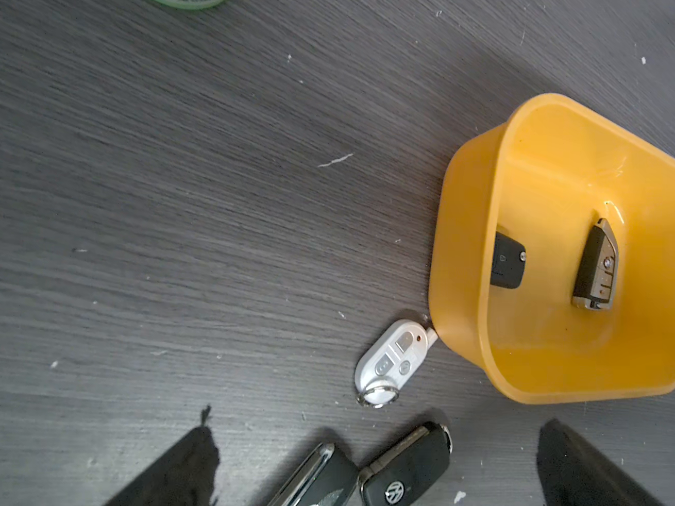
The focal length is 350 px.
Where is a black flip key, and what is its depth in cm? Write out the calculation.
Location: (398, 478)
Edges: (363, 504), (450, 439)
Apparent size = sqrt((450 - 363)^2 + (504 - 439)^2) = 109 px
Actual size: about 6.7 cm
Depth = focal length * actual size / apparent size = 350 * 6.7 / 109 = 21.5 cm
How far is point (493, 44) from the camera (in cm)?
26.0
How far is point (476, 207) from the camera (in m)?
0.187
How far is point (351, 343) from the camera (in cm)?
21.2
